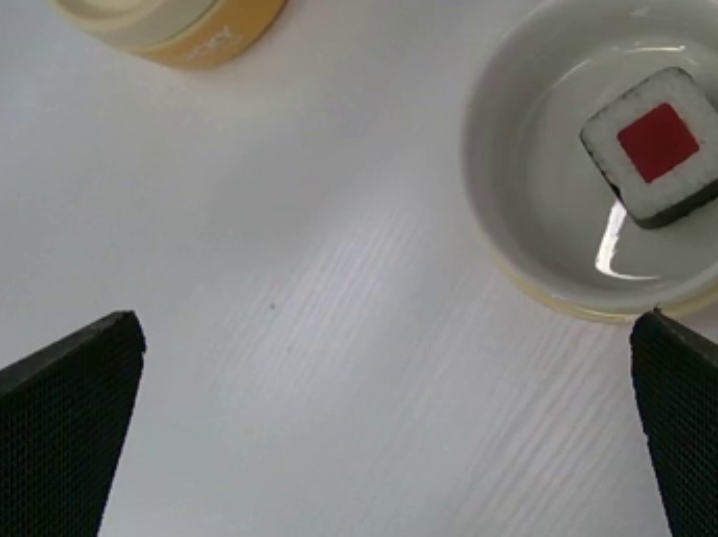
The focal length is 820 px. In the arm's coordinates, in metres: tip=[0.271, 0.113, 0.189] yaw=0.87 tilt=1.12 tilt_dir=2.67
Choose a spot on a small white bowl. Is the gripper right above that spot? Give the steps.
Small white bowl: at (560, 234)
Going straight down, the gripper lands at: (586, 352)
Gap right in the image ≈ -0.005 m
Gap up in the image ≈ 0.043 m
Image right, in the arm's axes = (cos(yaw), sin(yaw)) = (cos(0.87), sin(0.87)) = (0.645, 0.764)
Image up, in the arm's axes = (-sin(yaw), cos(yaw)) = (-0.764, 0.645)
Move = gap right · image right + gap up · image up = -0.005 · (0.645, 0.764) + 0.043 · (-0.764, 0.645) = (-0.036, 0.024) m
Goal = tip + move = (0.271, 0.113) + (-0.036, 0.024) = (0.235, 0.137) m
Length of the move = √((-0.036)² + 0.024²) = 0.043 m
Lined up (within 0.02 m)? 0.043 ≥ 0.02, so no
